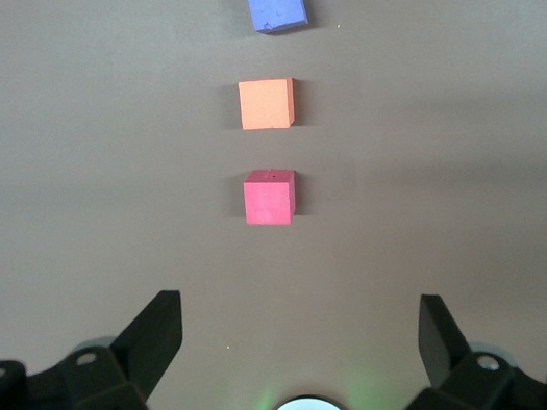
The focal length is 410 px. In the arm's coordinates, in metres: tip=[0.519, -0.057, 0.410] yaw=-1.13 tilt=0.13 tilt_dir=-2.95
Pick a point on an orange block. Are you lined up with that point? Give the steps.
Orange block: at (266, 100)
Where the gripper would land: (328, 145)
Offset right in the picture ≈ -0.073 m
Offset up in the picture ≈ 0.069 m
Picture right, in the arm's axes = (cos(yaw), sin(yaw)) = (cos(-1.13), sin(-1.13)) = (0.427, -0.904)
Picture up, in the arm's axes = (-sin(yaw), cos(yaw)) = (0.904, 0.427)
Move = offset right * picture right + offset up * picture up = -0.073 * (0.427, -0.904) + 0.069 * (0.904, 0.427) = (0.031, 0.095) m
Goal = tip + move = (0.519, -0.057) + (0.031, 0.095) = (0.550, 0.038) m
Distance to move = sqrt(0.031^2 + 0.095^2) = 0.100 m
Lined up (within 0.02 m)? 0.100 >= 0.02, so no
